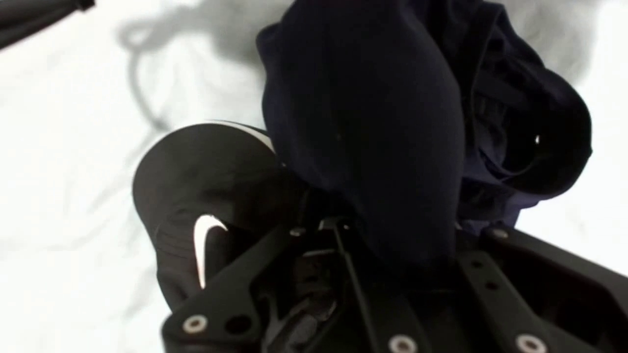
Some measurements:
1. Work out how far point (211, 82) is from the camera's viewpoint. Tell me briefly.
Point (211, 82) sits 24.9 cm from the camera.
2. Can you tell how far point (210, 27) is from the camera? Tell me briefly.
Point (210, 27) sits 24.2 cm from the camera.
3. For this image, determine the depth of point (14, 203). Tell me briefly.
The z-distance from the camera to point (14, 203) is 25.5 cm.
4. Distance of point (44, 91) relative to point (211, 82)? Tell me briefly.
Straight-line distance, point (211, 82) to point (44, 91): 11.0 cm.
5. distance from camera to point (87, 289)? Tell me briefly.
Point (87, 289) is at a depth of 27.2 cm.
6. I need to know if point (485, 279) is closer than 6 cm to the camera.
no
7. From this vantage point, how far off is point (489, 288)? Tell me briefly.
Point (489, 288) lies at roughly 9.0 cm from the camera.
